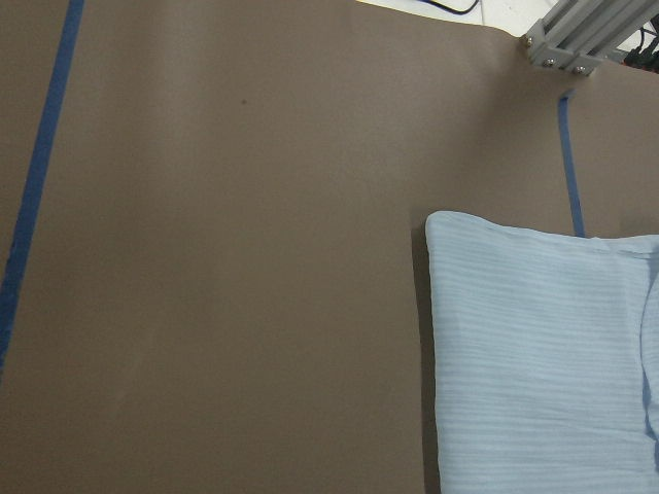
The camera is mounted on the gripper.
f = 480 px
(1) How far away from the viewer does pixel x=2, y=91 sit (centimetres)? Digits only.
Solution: 30.0
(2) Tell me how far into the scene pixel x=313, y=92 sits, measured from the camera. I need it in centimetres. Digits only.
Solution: 36.3
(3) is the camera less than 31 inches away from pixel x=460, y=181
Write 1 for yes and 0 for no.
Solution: 1
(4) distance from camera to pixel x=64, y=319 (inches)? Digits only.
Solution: 10.6
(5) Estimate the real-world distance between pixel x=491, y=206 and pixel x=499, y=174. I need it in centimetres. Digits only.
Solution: 3.1
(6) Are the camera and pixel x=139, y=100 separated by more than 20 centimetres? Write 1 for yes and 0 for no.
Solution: 1
